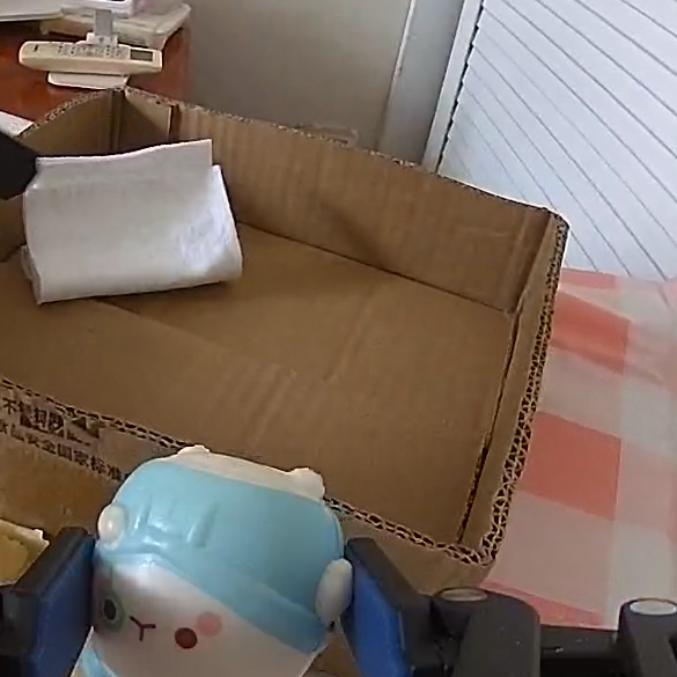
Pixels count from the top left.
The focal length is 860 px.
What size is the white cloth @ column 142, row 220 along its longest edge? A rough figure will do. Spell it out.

ten centimetres

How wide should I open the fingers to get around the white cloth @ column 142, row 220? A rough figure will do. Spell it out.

seven centimetres

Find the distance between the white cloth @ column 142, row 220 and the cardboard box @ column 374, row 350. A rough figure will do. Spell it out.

thirteen centimetres

